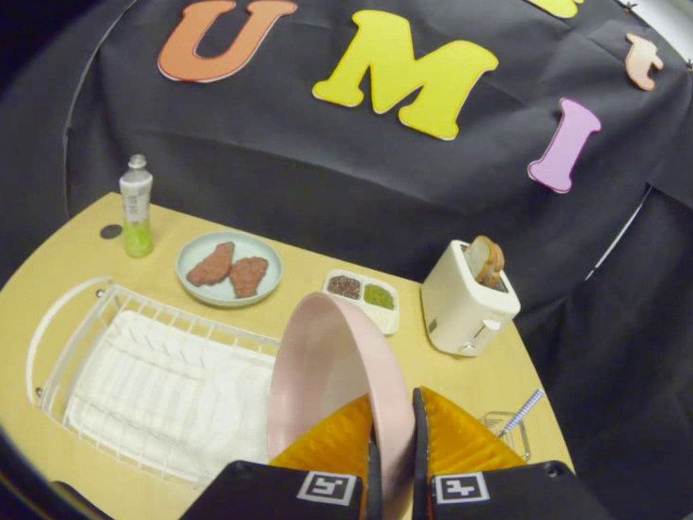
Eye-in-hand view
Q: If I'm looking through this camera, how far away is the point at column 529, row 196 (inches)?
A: About 27.1 in.
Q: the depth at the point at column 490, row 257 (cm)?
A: 52.3 cm or so.
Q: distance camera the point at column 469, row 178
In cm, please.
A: That's 67.6 cm.
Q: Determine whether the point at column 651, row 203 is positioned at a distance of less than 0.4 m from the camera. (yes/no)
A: No.
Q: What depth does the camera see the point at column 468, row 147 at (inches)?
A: It's roughly 24.8 in from the lens.
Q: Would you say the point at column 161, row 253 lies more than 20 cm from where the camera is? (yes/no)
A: Yes.
